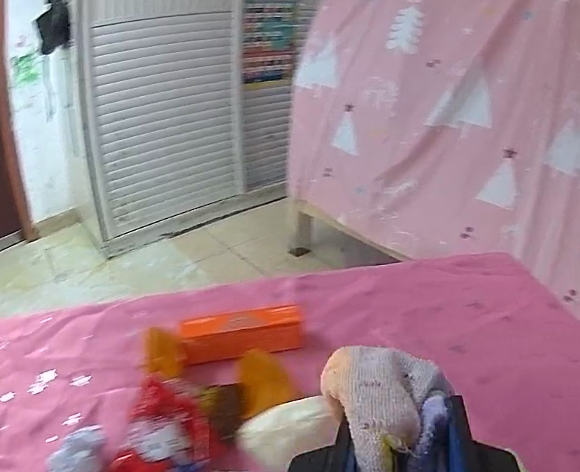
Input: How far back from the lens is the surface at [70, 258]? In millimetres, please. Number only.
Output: 2064
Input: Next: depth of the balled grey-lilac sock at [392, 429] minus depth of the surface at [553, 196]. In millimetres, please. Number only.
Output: -952
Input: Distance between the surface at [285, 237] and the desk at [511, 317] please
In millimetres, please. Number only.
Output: 1775
